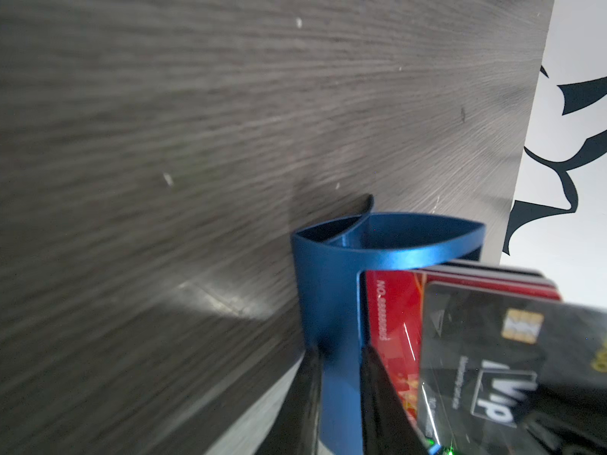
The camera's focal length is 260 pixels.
> Which way, and how far, should the hand shift sideways to be centered on the small blue stand at pixel 345,251? Answer in a sentence.
The side-to-side move that centers the gripper on the small blue stand at pixel 345,251 is 0.004 meters to the right.
> vertical gripper-frame offset to the small blue stand at pixel 345,251? Answer in a sentence.
To bring the jaws onto the small blue stand at pixel 345,251 vertically in the wrist view, the gripper should travel 0.051 meters up.
